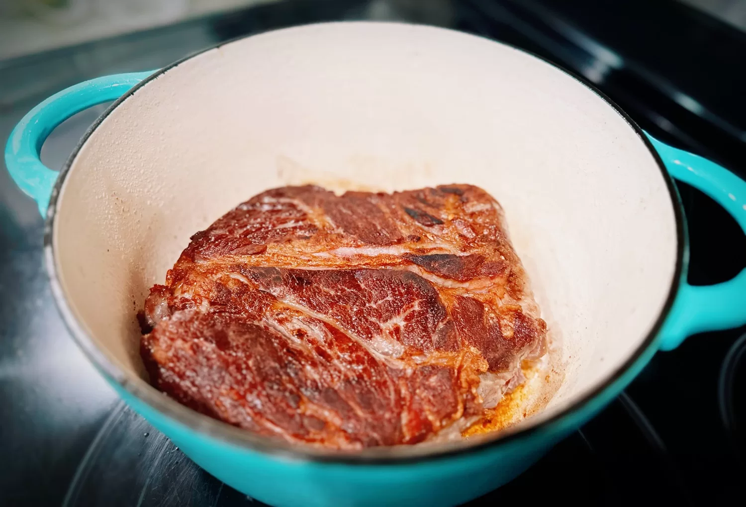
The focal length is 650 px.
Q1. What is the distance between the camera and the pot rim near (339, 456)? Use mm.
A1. 208

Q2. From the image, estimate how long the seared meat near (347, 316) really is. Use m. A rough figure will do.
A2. 0.19

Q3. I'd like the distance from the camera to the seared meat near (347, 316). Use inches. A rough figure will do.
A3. 13

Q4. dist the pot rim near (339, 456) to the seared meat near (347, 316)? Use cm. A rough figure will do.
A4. 12

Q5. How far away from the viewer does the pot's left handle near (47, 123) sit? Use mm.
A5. 314

